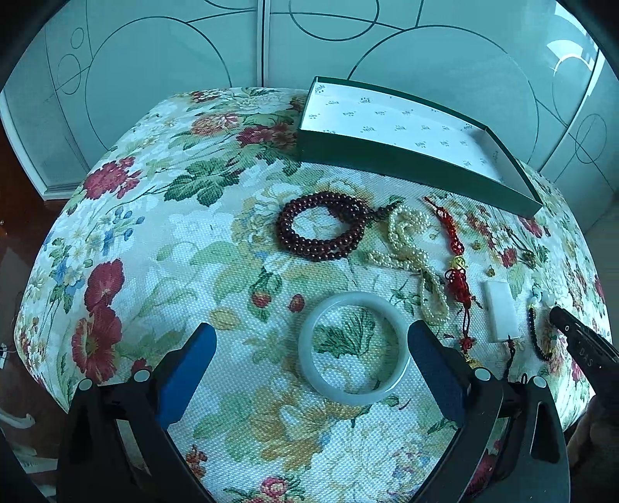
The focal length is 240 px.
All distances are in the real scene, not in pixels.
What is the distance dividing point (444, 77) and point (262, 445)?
562 mm

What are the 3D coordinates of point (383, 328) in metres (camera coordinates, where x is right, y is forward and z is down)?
(0.045, 0.143, 0.045)

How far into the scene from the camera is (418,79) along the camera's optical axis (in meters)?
0.316

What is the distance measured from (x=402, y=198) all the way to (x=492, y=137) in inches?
12.03

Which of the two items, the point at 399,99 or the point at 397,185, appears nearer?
the point at 397,185

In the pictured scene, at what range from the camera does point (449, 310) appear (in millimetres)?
153

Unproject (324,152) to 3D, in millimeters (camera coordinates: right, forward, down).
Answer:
(12, 207, -100)

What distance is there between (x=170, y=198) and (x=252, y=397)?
0.180m

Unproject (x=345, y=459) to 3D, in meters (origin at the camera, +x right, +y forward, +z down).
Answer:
(0.019, 0.099, 0.115)

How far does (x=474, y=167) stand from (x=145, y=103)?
0.699 m

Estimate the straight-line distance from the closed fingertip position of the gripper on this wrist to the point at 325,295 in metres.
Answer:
0.026

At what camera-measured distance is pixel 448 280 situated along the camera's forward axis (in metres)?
0.158

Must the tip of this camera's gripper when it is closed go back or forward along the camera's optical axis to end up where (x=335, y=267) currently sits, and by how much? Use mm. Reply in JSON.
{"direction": "forward", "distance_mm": 33}

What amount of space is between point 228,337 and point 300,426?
0.224 ft

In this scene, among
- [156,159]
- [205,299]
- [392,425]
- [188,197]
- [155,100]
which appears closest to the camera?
[392,425]

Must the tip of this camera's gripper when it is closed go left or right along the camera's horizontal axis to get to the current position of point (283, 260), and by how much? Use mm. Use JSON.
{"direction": "left", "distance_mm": 20}

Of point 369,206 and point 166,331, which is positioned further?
point 369,206

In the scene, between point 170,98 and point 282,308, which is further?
point 170,98

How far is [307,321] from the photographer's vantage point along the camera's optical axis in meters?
0.139

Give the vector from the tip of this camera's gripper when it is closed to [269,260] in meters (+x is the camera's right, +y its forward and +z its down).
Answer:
(-0.030, 0.031, -0.034)

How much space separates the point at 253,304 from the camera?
0.145 meters

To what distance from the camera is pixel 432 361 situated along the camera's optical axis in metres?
0.083

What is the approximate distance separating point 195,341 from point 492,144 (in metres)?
0.497

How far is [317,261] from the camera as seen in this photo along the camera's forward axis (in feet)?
0.536

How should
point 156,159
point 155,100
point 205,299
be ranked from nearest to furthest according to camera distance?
1. point 205,299
2. point 156,159
3. point 155,100

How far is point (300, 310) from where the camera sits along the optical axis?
145 millimetres

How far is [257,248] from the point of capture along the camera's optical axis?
166 mm
